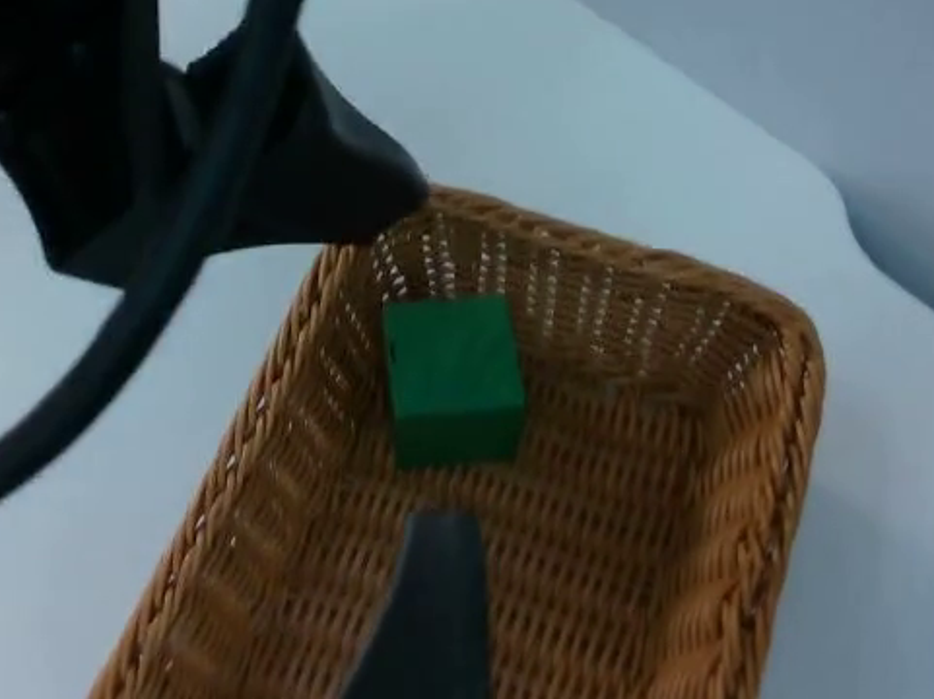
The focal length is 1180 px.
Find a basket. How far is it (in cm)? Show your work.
Pixel: (637, 525)
Edge pixels: (224, 444), (812, 444)
Span in the image = 812 − 224 = 588 px
Real span ≈ 20.9 cm
Depth = focal length × real span ÷ span in the image = 1180 × 20.9 ÷ 588 = 41.9 cm
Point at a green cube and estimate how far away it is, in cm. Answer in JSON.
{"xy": [457, 389], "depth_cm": 43.6}
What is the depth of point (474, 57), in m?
0.618
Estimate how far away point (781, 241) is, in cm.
54.6
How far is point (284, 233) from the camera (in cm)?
22.5
